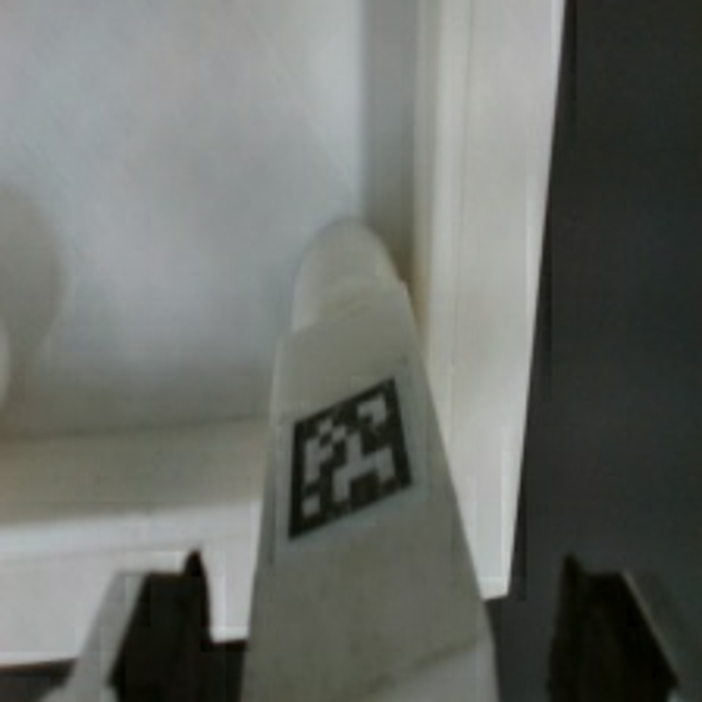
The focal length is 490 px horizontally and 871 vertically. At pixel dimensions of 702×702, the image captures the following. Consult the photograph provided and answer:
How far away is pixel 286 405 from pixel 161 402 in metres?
0.072

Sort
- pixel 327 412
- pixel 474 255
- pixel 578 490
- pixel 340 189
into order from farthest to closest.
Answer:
pixel 578 490 → pixel 340 189 → pixel 474 255 → pixel 327 412

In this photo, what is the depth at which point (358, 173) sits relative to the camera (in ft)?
0.470

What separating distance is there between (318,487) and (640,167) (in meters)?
0.122

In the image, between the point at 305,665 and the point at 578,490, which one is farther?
the point at 578,490

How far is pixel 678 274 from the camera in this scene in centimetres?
16.2

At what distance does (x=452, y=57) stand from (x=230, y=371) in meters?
0.086

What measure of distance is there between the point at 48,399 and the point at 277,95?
0.089 m

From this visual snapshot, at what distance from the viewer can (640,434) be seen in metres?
0.176

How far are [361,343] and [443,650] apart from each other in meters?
0.049

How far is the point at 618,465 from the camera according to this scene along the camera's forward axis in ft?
0.586

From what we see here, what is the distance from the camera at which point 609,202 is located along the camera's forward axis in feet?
0.503

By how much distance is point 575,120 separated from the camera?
146 millimetres

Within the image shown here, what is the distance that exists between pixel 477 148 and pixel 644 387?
96mm

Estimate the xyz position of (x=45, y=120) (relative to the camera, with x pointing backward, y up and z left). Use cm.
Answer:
(-13.3, 3.4, 8.3)

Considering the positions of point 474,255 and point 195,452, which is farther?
point 195,452

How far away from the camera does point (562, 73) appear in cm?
14.2

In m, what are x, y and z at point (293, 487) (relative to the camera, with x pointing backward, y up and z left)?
(-0.089, -0.014, 0.011)

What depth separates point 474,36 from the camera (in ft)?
0.359

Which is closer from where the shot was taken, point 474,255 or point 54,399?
point 474,255

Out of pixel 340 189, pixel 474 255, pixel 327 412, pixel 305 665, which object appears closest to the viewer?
pixel 305 665

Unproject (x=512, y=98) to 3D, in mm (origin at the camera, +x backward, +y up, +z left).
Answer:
(-114, 32, -36)

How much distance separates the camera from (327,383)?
102 mm
